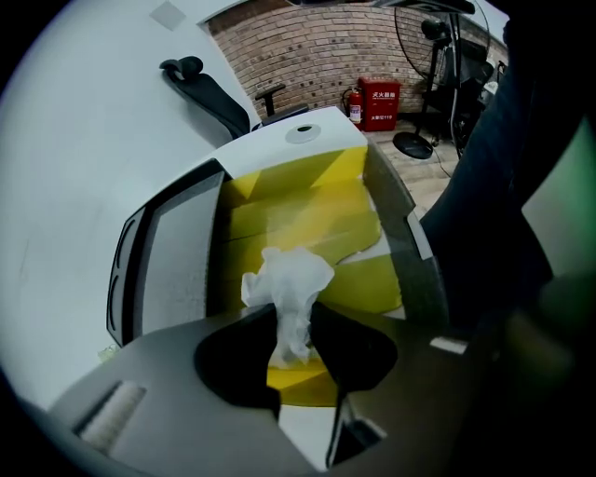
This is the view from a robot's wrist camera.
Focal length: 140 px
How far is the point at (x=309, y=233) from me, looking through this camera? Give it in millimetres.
147 millimetres
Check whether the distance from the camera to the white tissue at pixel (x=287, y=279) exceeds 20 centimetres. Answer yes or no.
No
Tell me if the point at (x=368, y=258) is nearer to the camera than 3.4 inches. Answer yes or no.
No
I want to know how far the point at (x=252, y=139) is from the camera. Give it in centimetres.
26.1 centimetres
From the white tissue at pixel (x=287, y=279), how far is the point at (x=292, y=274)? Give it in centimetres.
0.6 centimetres
